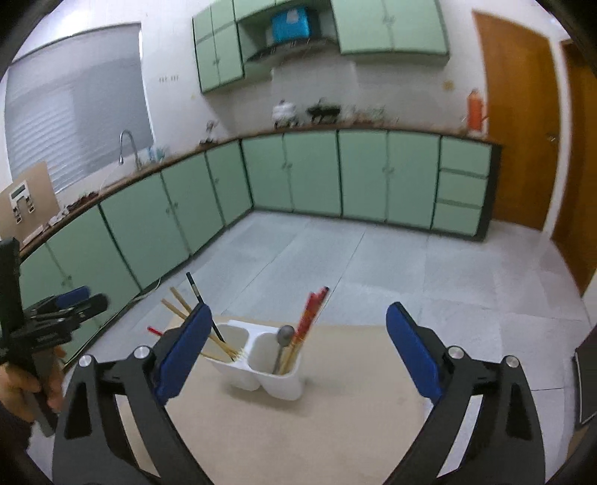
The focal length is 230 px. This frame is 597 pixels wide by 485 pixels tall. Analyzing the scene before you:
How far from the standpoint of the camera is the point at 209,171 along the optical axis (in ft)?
5.602

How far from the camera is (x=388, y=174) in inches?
58.65

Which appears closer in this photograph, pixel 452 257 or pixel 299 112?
pixel 452 257

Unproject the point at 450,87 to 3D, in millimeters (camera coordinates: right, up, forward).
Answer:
(1253, 1311, 1250)

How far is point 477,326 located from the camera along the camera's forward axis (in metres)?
0.838

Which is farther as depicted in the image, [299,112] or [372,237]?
[299,112]

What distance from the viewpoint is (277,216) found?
84.41 inches

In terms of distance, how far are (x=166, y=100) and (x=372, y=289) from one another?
237.5 centimetres

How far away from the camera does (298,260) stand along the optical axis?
1.529m

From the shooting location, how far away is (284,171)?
1.893 metres

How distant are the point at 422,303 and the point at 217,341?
108.2 centimetres

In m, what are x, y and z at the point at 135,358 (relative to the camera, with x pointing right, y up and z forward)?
(-0.065, -0.045, 0.065)

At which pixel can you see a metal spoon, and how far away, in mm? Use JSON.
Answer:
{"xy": [285, 334], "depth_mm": 319}

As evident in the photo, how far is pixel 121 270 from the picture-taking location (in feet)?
3.818

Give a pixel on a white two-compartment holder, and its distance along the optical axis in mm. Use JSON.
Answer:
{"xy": [261, 358], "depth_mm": 308}

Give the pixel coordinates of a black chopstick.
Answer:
(194, 287)

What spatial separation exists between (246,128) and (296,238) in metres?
1.585

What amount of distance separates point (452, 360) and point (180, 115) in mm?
2513

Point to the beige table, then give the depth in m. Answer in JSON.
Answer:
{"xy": [335, 417], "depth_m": 0.293}

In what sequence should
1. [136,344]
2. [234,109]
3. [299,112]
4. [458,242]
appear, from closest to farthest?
[136,344] < [458,242] < [299,112] < [234,109]

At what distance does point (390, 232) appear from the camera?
5.471 feet
